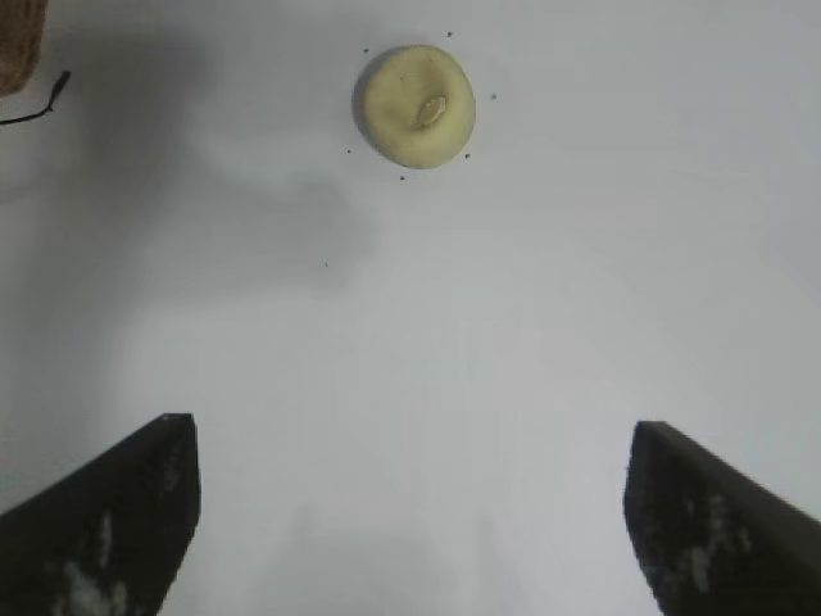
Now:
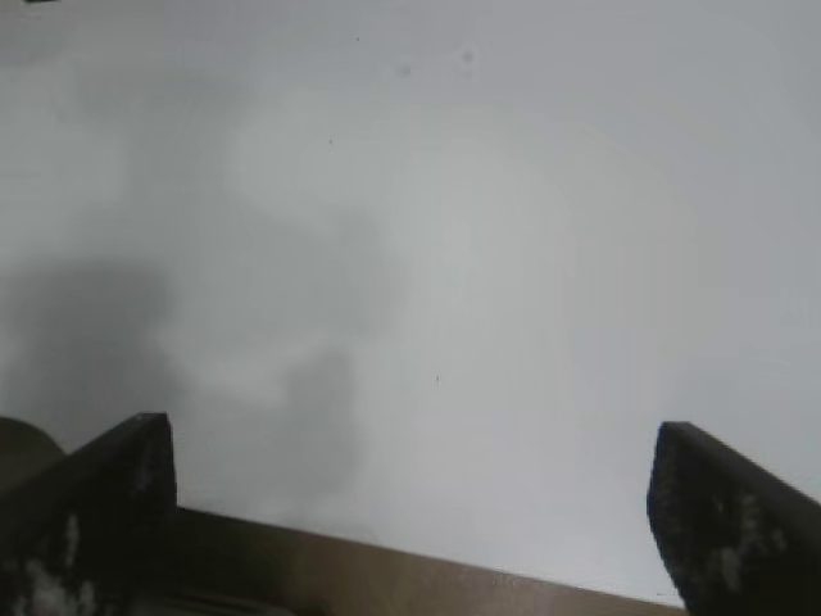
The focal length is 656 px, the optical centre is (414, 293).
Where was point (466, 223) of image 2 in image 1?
[476, 362]
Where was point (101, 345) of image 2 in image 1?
hidden
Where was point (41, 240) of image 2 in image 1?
[61, 405]
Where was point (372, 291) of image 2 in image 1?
[386, 442]
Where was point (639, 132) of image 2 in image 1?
[663, 243]
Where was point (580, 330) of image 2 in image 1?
[593, 474]
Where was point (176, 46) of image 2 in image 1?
[156, 171]
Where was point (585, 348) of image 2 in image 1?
[597, 493]
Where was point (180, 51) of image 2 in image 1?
[161, 177]
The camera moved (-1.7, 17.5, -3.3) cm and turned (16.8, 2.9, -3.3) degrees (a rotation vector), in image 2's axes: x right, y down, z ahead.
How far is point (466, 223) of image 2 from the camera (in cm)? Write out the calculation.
In image 1: (476, 362)
Lens distortion: small
Without the rotation = (476, 362) rotated by (-16.8, -2.9, 3.3) degrees = (436, 571)
Parallax in y = 571 - 223 = 348 px
Pixels from centre = 571 - 293 = 278 px
Depth = (focal length * move down - pixels from centre * move ahead) / parallax = (656 * 17.5 - 278 * (-3.3)) / 348 = (11480 - (-917.4)) / 348 = 12397.4 / 348 = 35.6 cm
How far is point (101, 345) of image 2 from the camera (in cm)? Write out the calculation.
In image 1: hidden, so can't triangulate
Estimated depth ~ 33.0 cm
